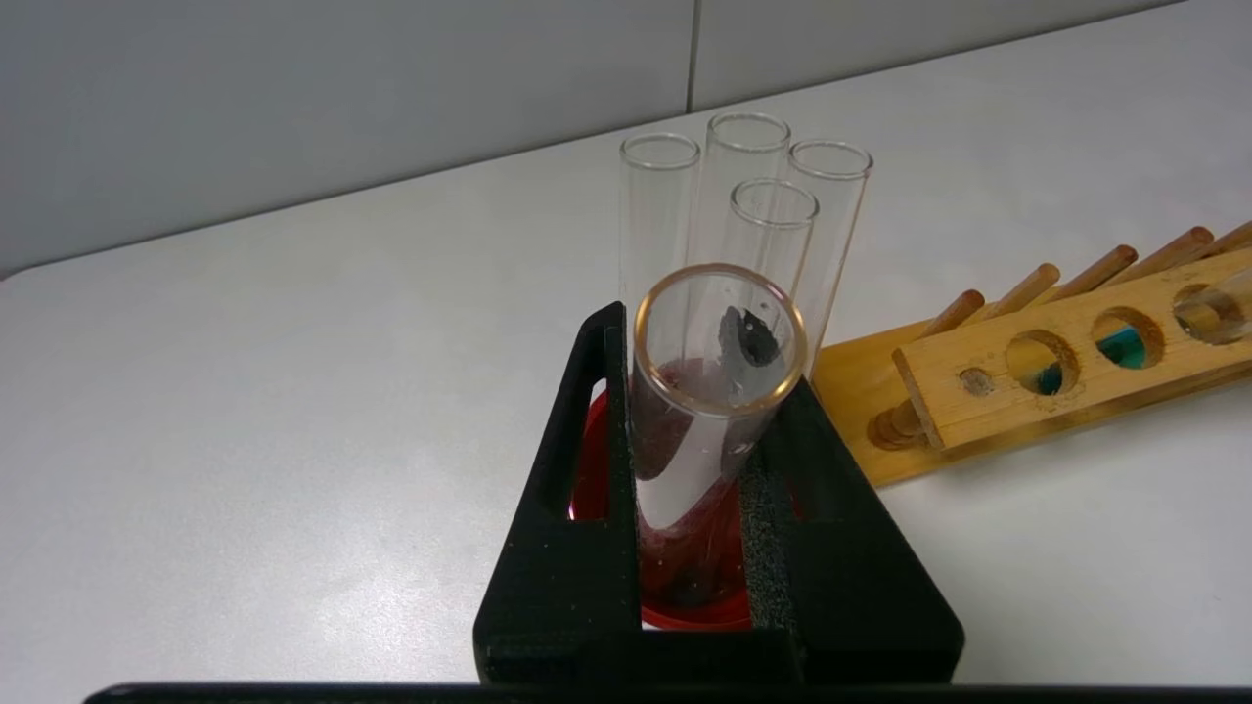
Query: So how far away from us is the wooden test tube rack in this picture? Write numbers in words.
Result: Nineteen centimetres.
